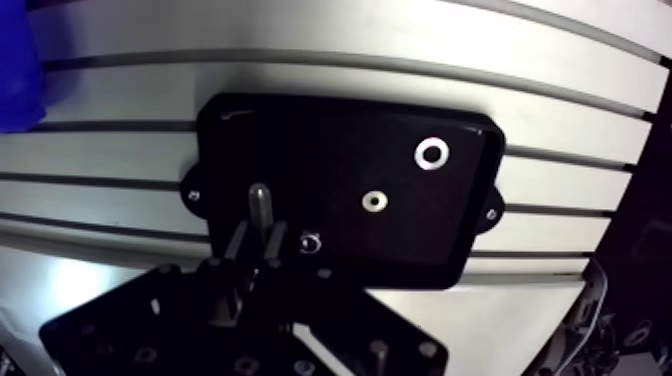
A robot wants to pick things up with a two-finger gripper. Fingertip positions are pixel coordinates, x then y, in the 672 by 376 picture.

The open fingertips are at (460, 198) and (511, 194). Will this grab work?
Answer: Yes

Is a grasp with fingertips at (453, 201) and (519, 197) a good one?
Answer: Yes

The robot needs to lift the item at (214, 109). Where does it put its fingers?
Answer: [[402, 143], [417, 88]]

